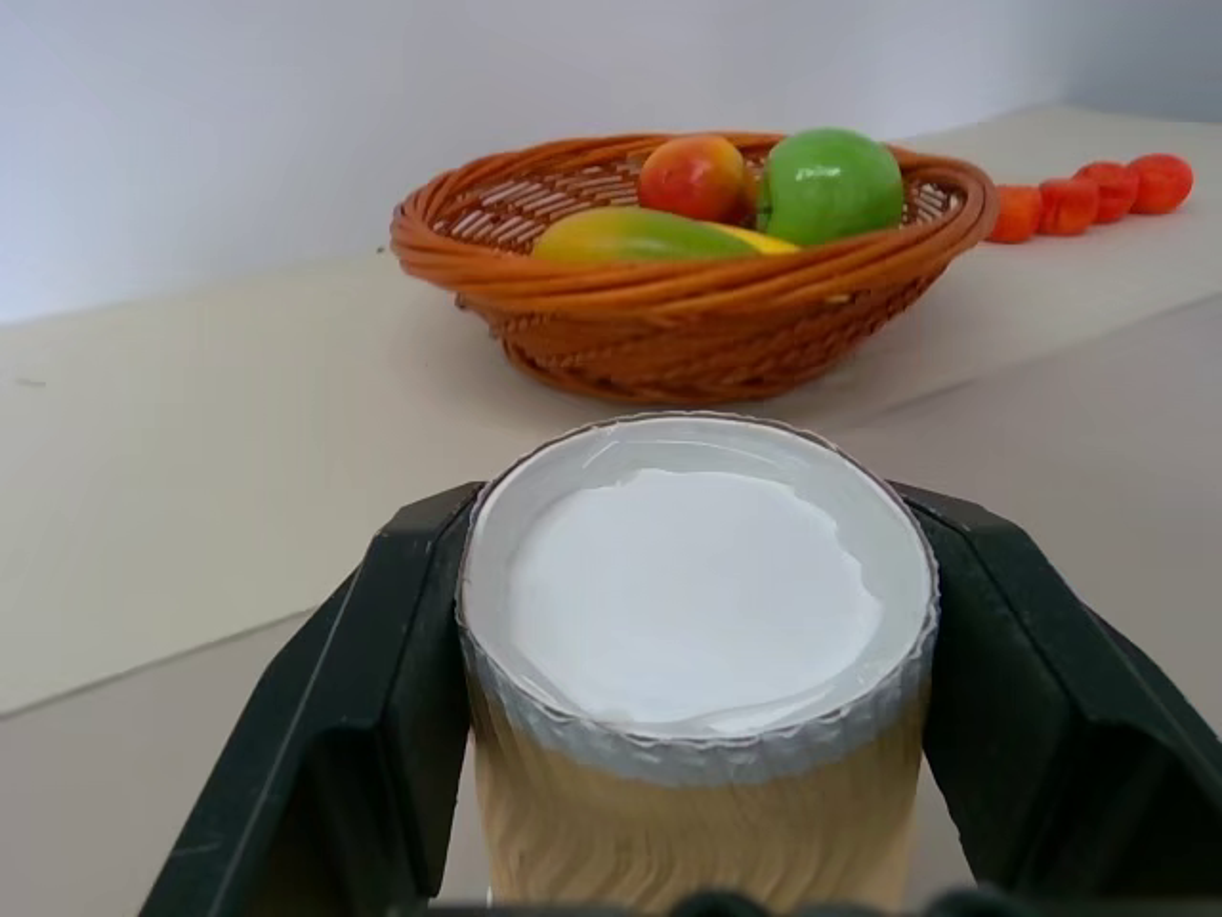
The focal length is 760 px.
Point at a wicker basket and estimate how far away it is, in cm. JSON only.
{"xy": [688, 285], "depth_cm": 25.3}
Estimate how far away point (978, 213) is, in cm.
29.5
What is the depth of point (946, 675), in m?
0.075
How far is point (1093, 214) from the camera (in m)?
0.467
